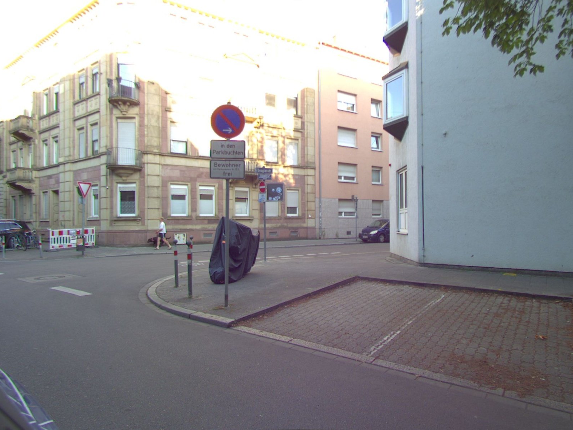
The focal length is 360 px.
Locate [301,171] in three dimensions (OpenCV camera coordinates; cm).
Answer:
(113, -302, 2559)

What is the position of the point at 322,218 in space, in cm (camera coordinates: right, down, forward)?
(266, 23, 2628)

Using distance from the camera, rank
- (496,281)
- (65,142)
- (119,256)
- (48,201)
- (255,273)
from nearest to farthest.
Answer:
(496,281)
(255,273)
(119,256)
(65,142)
(48,201)

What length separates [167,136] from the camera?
68.6 ft

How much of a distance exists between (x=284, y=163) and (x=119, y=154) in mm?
10224

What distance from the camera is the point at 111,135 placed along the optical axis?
20247mm

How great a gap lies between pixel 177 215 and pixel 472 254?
16672 mm

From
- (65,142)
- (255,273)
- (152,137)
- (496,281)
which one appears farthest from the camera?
(65,142)

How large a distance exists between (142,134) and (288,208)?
1032 cm

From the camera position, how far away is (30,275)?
34.5 ft

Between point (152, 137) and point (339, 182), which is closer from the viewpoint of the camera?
point (152, 137)

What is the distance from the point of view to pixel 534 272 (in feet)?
27.1

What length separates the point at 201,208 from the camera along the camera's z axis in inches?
871

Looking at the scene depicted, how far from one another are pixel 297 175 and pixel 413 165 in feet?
50.5

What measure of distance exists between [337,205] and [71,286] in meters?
20.7

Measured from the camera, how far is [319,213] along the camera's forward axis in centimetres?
2612

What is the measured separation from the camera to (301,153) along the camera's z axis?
2565cm

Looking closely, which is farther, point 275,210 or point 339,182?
point 339,182

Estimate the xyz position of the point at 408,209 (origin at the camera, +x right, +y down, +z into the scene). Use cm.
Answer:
(385, -17, 1109)

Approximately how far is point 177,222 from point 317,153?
11065 millimetres

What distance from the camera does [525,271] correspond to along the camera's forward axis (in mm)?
8343

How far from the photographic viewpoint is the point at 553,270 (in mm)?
7999

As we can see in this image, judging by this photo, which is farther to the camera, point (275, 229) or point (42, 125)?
point (42, 125)
